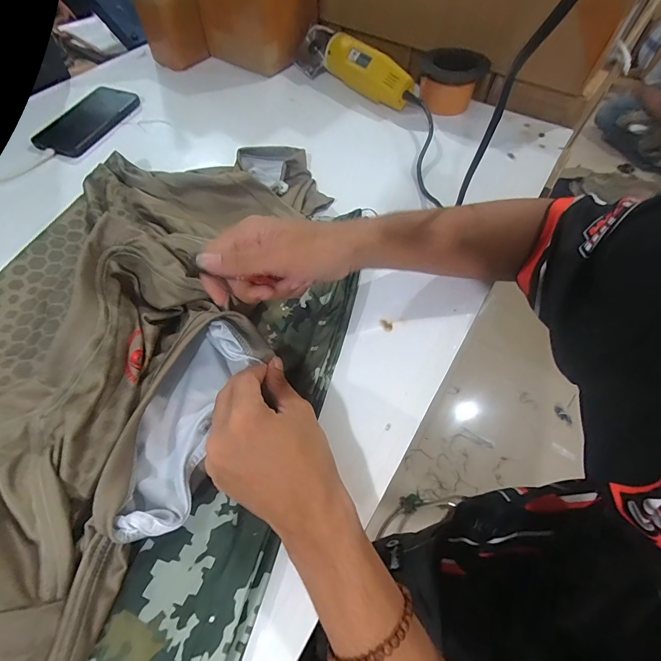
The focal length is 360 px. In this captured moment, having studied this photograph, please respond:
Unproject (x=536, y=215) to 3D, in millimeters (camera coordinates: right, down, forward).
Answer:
(203, -114, 353)

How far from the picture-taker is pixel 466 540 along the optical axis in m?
0.425

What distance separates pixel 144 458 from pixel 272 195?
1.040ft

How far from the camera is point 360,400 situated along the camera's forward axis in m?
0.328

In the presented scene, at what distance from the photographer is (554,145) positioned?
0.531 m

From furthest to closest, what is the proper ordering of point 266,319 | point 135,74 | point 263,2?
point 135,74 > point 263,2 > point 266,319

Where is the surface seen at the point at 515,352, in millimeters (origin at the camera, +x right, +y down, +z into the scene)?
(618, 73, 1192)

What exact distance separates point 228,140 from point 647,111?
218.3cm

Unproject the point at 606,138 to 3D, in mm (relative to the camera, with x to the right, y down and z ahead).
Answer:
(1390, -965, 1796)

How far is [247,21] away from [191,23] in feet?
0.352

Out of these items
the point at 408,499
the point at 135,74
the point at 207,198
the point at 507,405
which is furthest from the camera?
the point at 507,405

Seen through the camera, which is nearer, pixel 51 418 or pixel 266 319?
pixel 51 418

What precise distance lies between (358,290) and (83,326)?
25.9 cm

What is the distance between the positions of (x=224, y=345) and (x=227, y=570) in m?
0.173

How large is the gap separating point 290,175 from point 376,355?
0.286 m

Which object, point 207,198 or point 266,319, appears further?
point 207,198

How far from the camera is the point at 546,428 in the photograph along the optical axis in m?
1.105

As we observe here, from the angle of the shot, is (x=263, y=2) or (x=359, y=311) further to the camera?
(x=263, y=2)

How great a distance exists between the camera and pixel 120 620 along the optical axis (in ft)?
0.790

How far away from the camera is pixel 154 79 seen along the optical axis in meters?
0.644

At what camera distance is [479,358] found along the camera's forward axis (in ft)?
3.927

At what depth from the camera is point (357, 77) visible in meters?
0.595

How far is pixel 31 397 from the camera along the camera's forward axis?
280 millimetres
